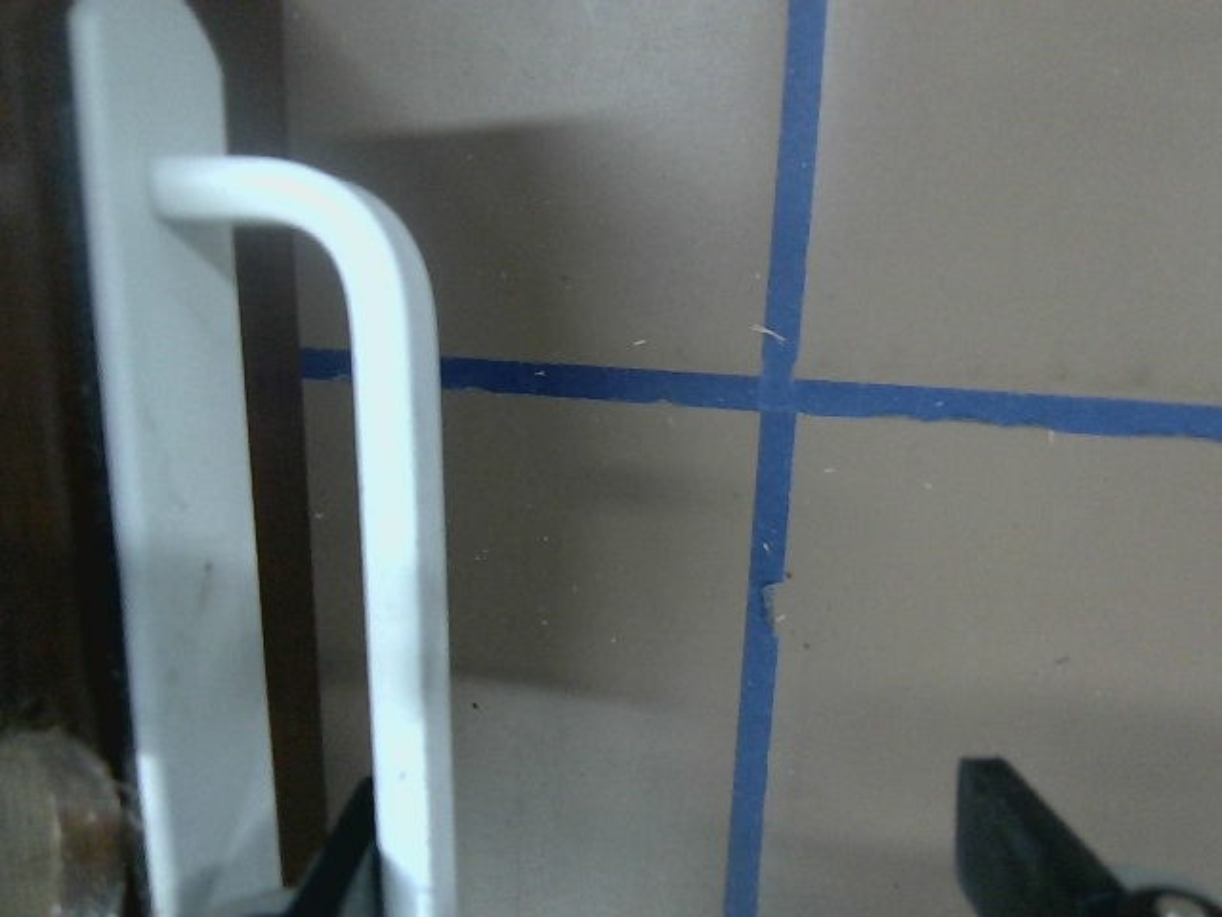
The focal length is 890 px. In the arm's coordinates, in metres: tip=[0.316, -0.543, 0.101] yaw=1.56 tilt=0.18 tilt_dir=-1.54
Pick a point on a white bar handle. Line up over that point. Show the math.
White bar handle: at (197, 190)
Going straight down, the gripper lands at: (721, 619)
Error right in the picture ≈ -0.066 m
Error up in the picture ≈ 0.102 m
Picture right, in the arm's axes = (cos(yaw), sin(yaw)) = (cos(1.56), sin(1.56)) = (0.011, 1.000)
Picture up, in the arm's axes = (-sin(yaw), cos(yaw)) = (-1.000, 0.011)
Move = error right · picture right + error up · picture up = -0.066 · (0.011, 1.000) + 0.102 · (-1.000, 0.011) = (-0.103, -0.065) m
New position = tip + move = (0.316, -0.543) + (-0.103, -0.065) = (0.213, -0.608) m
Distance to move = √((-0.103)² + (-0.065)²) = 0.122 m
Lined up before the move (within 0.02 m)? 0.122 ≥ 0.02, so no
